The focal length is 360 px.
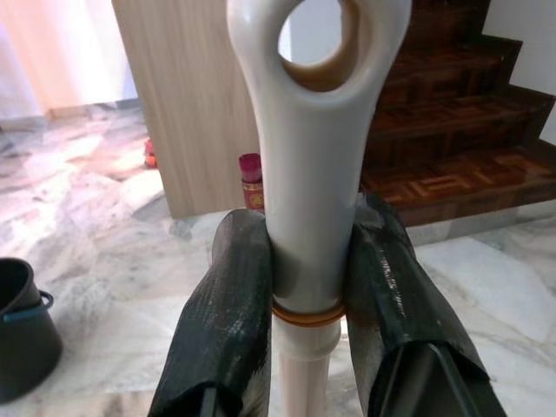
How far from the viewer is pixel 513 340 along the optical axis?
35.74 inches

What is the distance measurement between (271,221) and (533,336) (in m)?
1.116

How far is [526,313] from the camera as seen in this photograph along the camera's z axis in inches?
38.19

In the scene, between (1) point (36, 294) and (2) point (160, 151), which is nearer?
(1) point (36, 294)

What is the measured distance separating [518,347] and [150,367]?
0.944 metres

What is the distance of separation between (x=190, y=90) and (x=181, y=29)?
7.62 inches

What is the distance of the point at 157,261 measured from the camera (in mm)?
1258

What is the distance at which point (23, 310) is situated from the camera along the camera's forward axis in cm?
82.3

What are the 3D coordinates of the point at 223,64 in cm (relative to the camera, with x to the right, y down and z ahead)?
(-19.3, -48.3, 119.5)

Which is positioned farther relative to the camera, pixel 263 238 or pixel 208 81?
pixel 208 81

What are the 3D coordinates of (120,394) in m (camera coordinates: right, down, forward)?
(-0.396, 0.463, 0.870)

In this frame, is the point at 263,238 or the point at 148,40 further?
the point at 148,40

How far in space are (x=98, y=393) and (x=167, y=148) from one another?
81.4 centimetres

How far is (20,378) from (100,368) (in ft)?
0.565

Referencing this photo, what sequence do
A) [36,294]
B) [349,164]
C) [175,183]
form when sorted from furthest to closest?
1. [175,183]
2. [36,294]
3. [349,164]

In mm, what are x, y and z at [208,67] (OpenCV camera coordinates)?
(-245, -473, 1192)

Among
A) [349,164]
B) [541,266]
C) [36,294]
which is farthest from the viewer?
[541,266]

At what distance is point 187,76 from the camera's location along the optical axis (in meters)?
1.196

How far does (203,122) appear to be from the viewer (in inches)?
50.94

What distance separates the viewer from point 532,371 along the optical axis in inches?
33.48

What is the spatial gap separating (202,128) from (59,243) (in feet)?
2.417

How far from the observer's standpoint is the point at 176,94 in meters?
1.223

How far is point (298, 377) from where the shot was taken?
0.121 m
